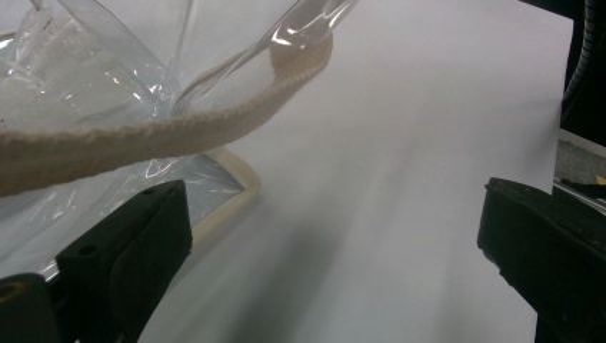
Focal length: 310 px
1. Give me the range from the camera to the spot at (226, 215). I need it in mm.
Roughly 159 mm.
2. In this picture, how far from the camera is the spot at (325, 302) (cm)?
Maybe 14.8 cm.
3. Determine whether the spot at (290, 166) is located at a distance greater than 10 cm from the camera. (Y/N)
Y.
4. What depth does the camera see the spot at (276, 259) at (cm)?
It's about 15.8 cm away.
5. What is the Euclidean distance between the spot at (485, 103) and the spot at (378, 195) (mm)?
~166 mm
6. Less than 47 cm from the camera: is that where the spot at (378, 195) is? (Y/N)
Y.
